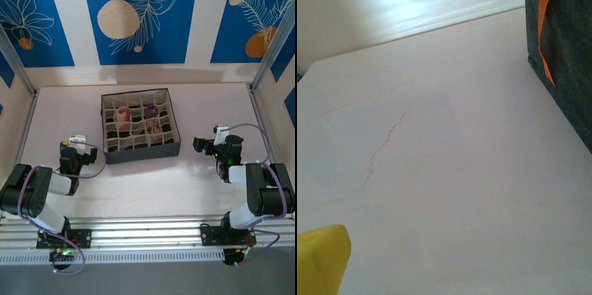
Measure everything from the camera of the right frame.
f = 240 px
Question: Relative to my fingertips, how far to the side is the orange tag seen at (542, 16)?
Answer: 0.060 metres right.

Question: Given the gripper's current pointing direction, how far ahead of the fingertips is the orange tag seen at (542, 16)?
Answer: 0.157 metres.

